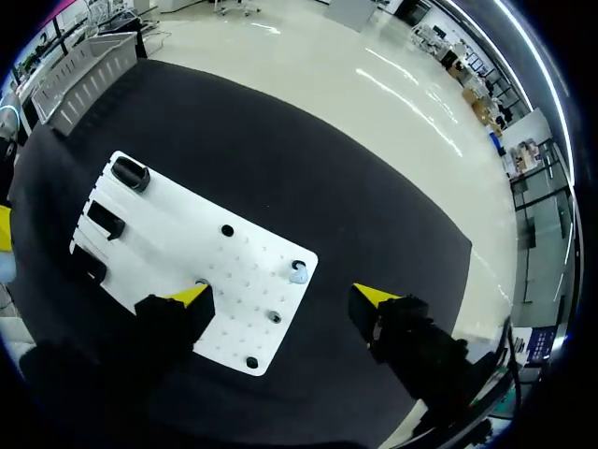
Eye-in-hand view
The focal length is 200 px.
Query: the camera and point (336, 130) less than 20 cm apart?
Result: no
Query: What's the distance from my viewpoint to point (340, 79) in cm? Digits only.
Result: 31.3
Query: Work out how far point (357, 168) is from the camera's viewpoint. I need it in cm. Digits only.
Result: 26.1
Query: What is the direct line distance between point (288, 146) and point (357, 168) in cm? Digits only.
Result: 10.2
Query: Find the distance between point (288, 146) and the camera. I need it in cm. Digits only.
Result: 24.2
